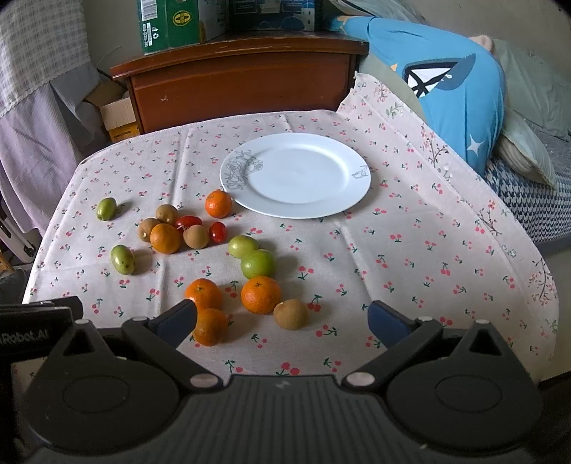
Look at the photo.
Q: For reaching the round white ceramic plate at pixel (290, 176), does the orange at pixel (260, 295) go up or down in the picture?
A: up
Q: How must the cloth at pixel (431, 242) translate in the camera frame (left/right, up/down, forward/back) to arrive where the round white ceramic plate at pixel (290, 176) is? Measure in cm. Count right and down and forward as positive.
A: [-16.3, -8.9, 7.8]
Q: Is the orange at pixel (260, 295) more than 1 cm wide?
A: yes
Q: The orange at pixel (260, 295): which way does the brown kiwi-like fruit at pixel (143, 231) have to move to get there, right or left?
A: right
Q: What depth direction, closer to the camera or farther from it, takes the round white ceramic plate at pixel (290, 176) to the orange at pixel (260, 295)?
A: closer
